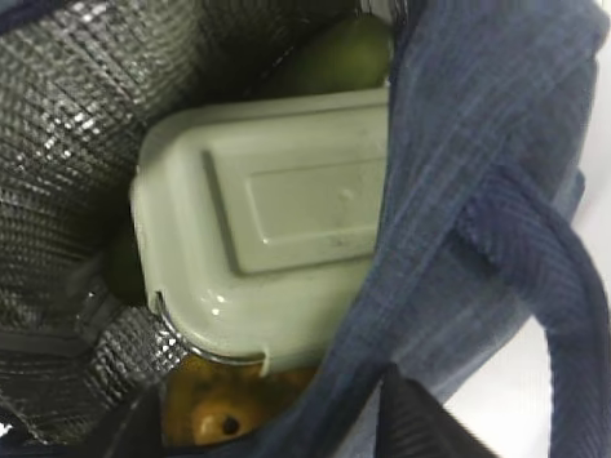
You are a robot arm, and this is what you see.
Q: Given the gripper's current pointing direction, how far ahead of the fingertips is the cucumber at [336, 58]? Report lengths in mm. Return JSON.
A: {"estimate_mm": 182}
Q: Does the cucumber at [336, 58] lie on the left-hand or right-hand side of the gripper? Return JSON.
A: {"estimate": "right"}
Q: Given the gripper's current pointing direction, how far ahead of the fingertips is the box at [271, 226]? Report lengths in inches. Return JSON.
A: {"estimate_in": 4.2}
